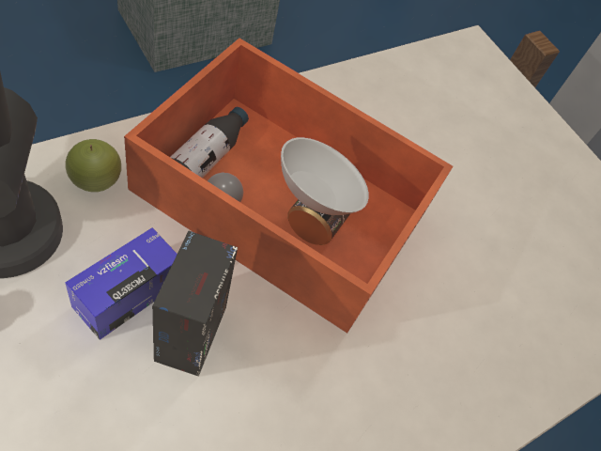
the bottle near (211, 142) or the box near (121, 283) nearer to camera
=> the box
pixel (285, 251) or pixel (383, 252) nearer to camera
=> pixel (285, 251)
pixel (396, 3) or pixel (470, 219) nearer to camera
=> pixel (470, 219)
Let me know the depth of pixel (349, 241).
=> 95.3 cm
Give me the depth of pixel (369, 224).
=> 97.7 cm
